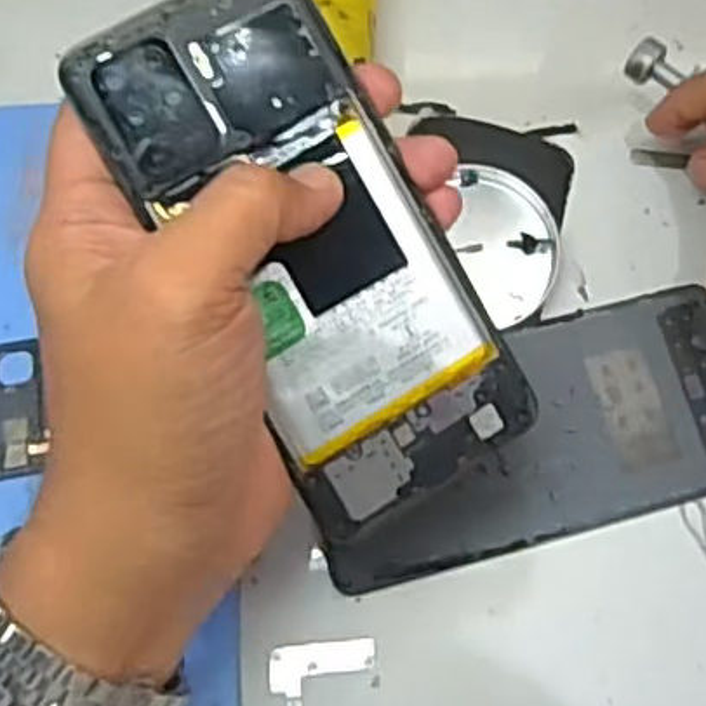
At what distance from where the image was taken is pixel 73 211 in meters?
0.267

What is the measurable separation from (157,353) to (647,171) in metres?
0.231

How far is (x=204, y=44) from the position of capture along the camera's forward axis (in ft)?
0.897

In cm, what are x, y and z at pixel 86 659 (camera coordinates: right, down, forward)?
(-6.2, 7.0, 25.7)

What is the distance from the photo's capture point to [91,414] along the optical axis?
0.250 meters

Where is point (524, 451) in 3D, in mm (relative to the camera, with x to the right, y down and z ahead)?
(59, 33, 350)

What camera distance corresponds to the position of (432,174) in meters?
0.286

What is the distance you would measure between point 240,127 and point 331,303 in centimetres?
5.6

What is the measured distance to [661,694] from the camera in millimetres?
330

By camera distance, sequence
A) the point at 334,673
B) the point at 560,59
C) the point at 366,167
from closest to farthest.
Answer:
the point at 366,167
the point at 334,673
the point at 560,59

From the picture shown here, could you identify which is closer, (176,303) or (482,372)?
(176,303)

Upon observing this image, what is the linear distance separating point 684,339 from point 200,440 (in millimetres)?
196

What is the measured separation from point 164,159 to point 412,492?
11.9cm

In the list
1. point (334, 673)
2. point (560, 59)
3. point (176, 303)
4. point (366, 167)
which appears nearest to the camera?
point (176, 303)

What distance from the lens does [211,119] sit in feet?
0.906

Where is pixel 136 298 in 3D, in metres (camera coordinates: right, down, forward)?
(-0.050, -0.013, 0.238)

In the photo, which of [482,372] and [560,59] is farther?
[560,59]

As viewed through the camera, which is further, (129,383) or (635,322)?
(635,322)

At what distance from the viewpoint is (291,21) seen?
27.5 cm

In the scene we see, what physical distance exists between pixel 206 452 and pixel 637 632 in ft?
0.550

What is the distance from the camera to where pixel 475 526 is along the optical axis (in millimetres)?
345

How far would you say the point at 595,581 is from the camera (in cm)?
33.9

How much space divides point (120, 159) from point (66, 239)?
2.8 centimetres
